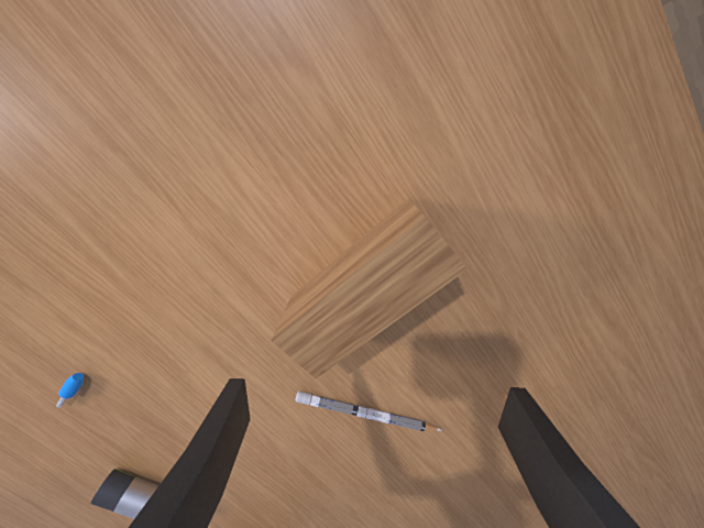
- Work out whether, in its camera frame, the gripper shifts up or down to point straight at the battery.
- down
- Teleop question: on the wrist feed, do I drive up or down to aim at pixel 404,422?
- down
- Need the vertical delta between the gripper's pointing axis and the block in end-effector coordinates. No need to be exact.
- 11 mm up
